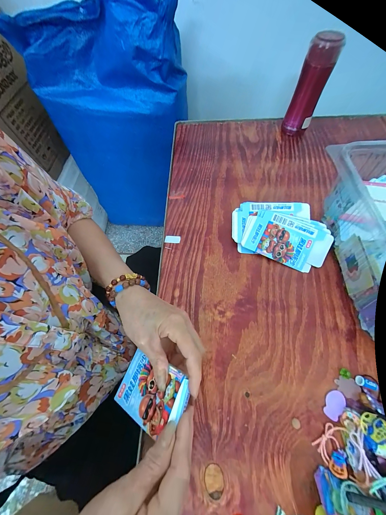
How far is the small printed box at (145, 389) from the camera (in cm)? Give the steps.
Endpoints: (174, 367), (143, 431)
Actual size ≈ 8.5 cm
Apparent size = √((174 - 143)² + (431 - 367)²) = 71 px
Focal length ≈ 190 px
Depth = focal length · actual size / apparent size = 190 · 8.5 / 71 = 22.7 cm
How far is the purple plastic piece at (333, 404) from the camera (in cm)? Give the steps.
Endpoints: (334, 389), (334, 422)
Actual size ≈ 4.4 cm
Apparent size = 422 - 389 = 33 px
Depth = focal length · actual size / apparent size = 190 · 4.4 / 33 = 25.3 cm
